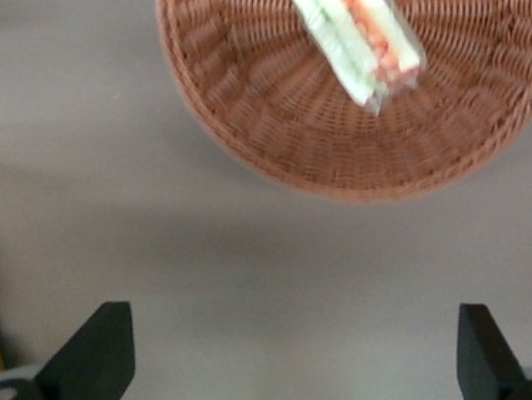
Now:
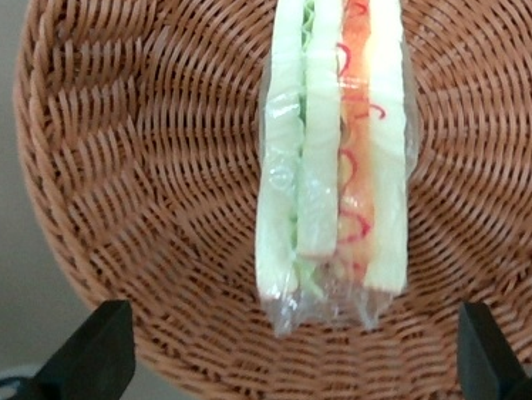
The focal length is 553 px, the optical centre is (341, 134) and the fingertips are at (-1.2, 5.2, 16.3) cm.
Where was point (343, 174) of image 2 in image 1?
[362, 30]
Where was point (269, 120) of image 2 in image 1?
[314, 31]
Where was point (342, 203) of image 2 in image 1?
[369, 42]
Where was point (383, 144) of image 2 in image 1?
[371, 5]
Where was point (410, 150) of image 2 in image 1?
out of view
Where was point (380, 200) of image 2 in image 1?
[384, 29]
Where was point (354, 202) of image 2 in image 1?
[374, 38]
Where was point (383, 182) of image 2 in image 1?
[381, 21]
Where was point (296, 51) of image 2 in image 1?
out of view
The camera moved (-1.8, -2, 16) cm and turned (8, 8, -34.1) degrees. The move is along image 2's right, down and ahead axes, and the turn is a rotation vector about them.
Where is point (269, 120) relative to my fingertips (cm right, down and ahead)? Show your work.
Same point in image 1: (314, 31)
Lens distortion: too large to triangulate
Depth: about 18.4 cm
Right of the camera = (x - centre x) * depth / focal length = (269 - 341) * 18.4 / 553 = -2.4 cm
Down from the camera = (y - centre y) * depth / focal length = (120 - 134) * 18.4 / 553 = -0.5 cm
From the fingertips = (right, down, depth) - fingertips = (-2.4, -0.5, 18.4) - (-1.2, 5.2, 16.3) = (-1.2, -5.7, 2.1) cm
Between the fingers? no
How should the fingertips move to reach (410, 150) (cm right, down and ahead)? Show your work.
Same point in image 1: out of view, so can't triangulate
Depth: about 20.6 cm
Right of the camera = (x - centre x) * depth / focal length = (410 - 341) * 20.6 / 553 = 2.6 cm
Down from the camera = (y - centre y) * depth / focal length = (150 - 134) * 20.6 / 553 = 0.6 cm
From the fingertips = (right, down, depth) - fingertips = (2.6, 0.6, 20.6) - (-1.2, 5.2, 16.3) = (3.8, -4.6, 4.3) cm
Between the fingers? no
